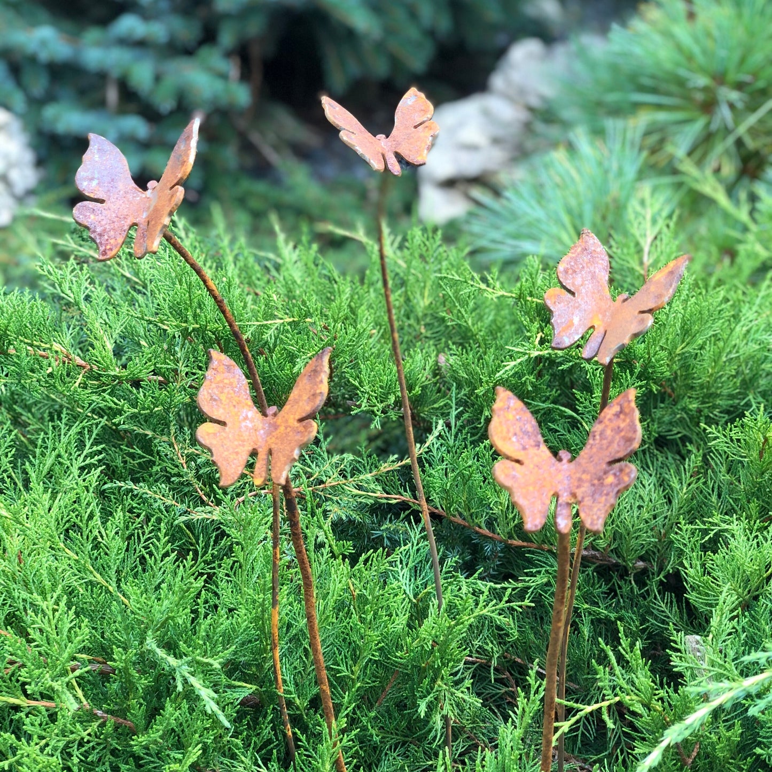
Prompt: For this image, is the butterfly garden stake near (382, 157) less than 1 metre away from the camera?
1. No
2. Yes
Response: 2

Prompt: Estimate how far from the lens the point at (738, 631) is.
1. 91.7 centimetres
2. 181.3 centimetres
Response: 1

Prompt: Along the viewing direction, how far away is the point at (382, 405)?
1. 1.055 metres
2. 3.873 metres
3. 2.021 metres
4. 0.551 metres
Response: 1

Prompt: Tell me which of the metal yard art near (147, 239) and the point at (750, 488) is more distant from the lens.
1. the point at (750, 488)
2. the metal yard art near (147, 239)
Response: 1

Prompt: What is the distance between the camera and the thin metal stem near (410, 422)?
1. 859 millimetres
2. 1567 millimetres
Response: 1

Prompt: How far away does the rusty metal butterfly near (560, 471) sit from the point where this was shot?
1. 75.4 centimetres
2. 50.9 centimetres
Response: 1

